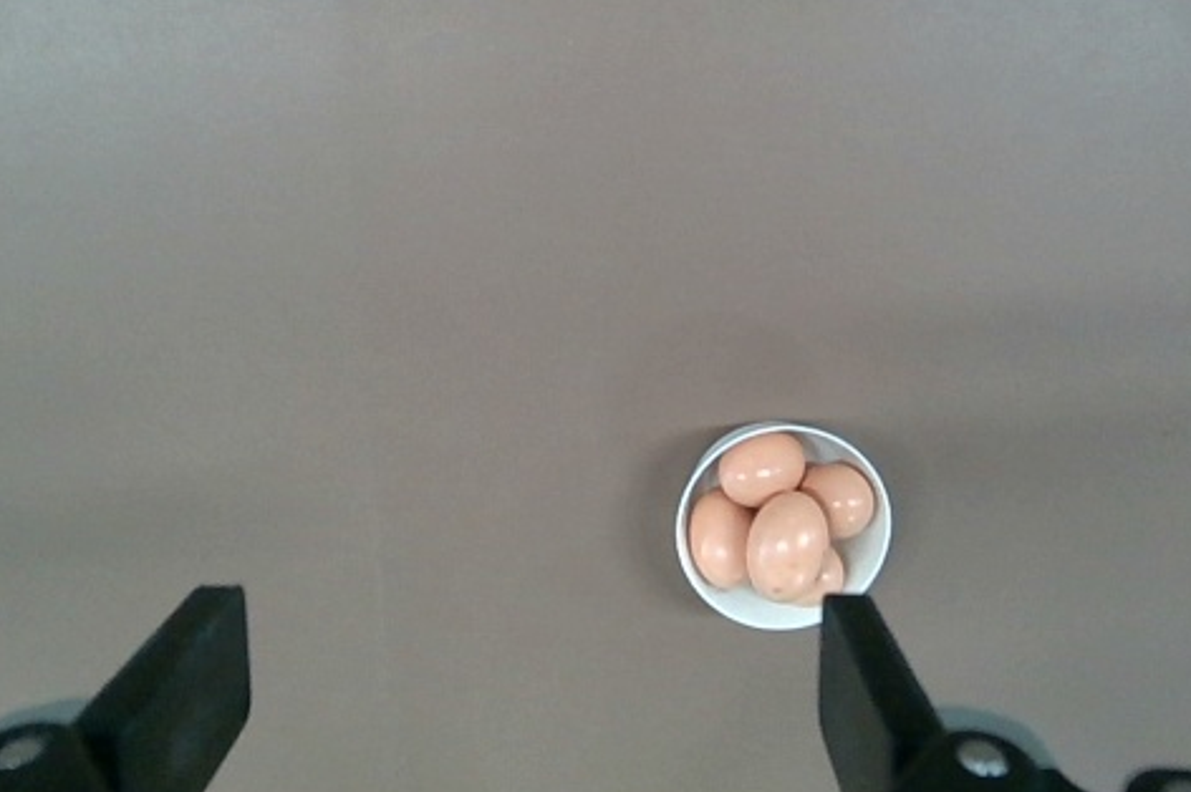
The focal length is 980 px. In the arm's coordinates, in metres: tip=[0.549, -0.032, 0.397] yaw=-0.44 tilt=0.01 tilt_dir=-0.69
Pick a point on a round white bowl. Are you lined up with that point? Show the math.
Round white bowl: at (743, 606)
Where the gripper would land: (574, 281)
Error right in the image: about 0.091 m
Error up in the image: about -0.177 m
Image right, in the arm's axes = (cos(yaw), sin(yaw)) = (cos(-0.44), sin(-0.44)) = (0.905, -0.426)
Image up, in the arm's axes = (-sin(yaw), cos(yaw)) = (0.426, 0.905)
Move = error right * image right + error up * image up = 0.091 * (0.905, -0.426) + (-0.177) * (0.426, 0.905) = (0.007, -0.199) m
Goal = tip + move = (0.549, -0.032) + (0.007, -0.199) = (0.556, -0.231) m
Distance to move = sqrt(0.007^2 + (-0.199)^2) = 0.199 m
Lined up (within 0.02 m)? 0.199 >= 0.02, so no
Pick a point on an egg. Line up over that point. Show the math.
Egg: at (765, 467)
Where the gripper would land: (574, 281)
Error right in the image: about 0.103 m
Error up in the image: about -0.096 m
Image right, in the arm's axes = (cos(yaw), sin(yaw)) = (cos(-0.44), sin(-0.44)) = (0.905, -0.426)
Image up, in the arm's axes = (-sin(yaw), cos(yaw)) = (0.426, 0.905)
Move = error right * image right + error up * image up = 0.103 * (0.905, -0.426) + (-0.096) * (0.426, 0.905) = (0.052, -0.131) m
Goal = tip + move = (0.549, -0.032) + (0.052, -0.131) = (0.601, -0.163) m
Distance to move = sqrt(0.052^2 + (-0.131)^2) = 0.141 m
Lined up to begin with (within 0.02 m)? 0.141 >= 0.02, so no
